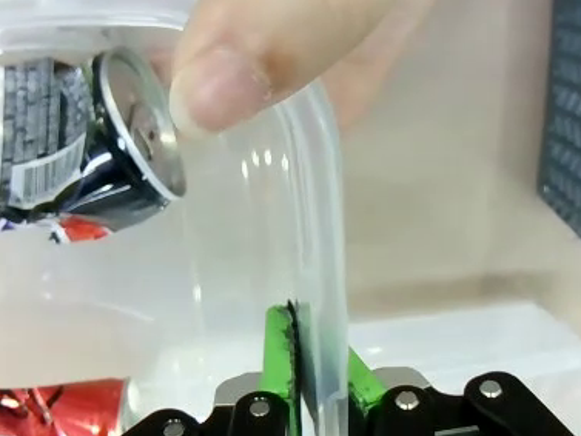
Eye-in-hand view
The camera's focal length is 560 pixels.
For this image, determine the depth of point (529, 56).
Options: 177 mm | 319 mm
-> 319 mm
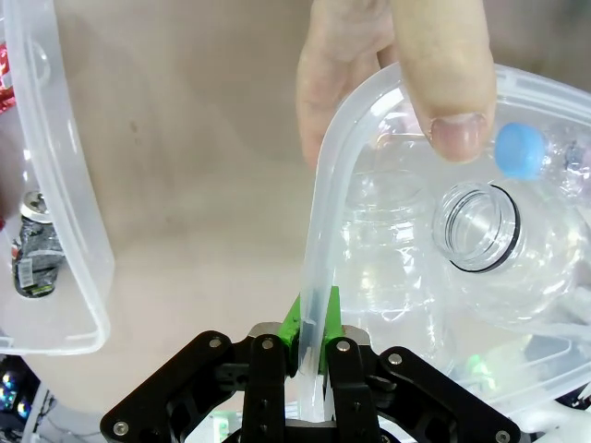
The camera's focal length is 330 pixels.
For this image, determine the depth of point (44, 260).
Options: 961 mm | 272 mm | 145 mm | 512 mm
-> 272 mm
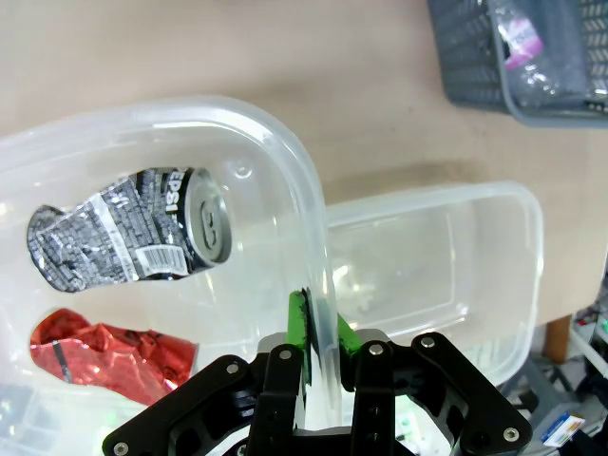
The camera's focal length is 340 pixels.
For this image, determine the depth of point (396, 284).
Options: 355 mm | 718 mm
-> 355 mm
